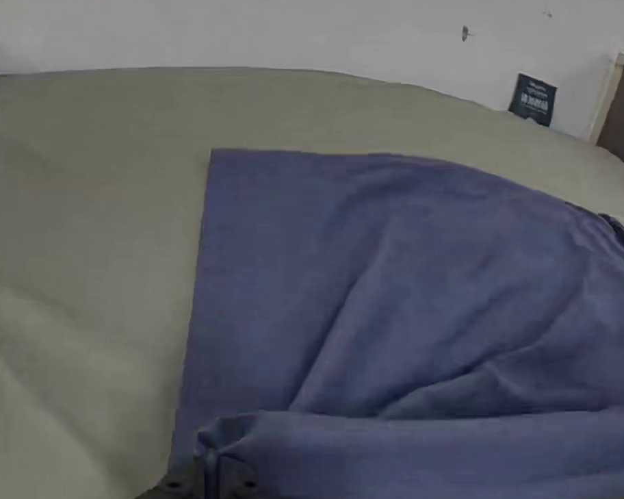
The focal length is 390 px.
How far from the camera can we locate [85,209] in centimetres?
32.9

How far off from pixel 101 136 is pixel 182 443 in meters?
0.441

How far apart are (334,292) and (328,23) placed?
89.5 centimetres

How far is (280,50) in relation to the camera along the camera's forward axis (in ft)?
3.111

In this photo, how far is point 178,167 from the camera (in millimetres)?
416

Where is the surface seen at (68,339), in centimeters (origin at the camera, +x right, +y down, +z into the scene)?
(-16.0, 5.8, 21.7)

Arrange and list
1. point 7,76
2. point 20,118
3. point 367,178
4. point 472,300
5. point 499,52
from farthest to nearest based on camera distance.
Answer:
point 499,52, point 7,76, point 20,118, point 367,178, point 472,300

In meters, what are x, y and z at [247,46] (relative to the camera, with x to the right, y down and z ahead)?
(-0.140, -0.533, 0.926)

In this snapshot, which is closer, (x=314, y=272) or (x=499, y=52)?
(x=314, y=272)

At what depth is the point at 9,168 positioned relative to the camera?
0.374m

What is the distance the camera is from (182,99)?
2.033 ft

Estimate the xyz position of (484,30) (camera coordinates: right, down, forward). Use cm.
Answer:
(52.4, -62.9, 96.9)

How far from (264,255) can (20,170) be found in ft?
1.097

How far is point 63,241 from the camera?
288mm

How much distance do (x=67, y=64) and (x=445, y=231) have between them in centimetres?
103.7

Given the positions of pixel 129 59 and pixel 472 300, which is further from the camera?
pixel 129 59

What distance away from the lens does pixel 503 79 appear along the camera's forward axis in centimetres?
106.5

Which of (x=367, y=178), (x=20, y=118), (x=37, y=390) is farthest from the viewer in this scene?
(x=20, y=118)

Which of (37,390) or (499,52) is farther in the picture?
(499,52)

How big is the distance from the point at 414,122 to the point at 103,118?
0.537m

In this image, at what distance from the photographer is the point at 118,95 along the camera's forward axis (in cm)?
62.3

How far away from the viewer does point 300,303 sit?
0.266 m

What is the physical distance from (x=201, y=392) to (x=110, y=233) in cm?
18.1
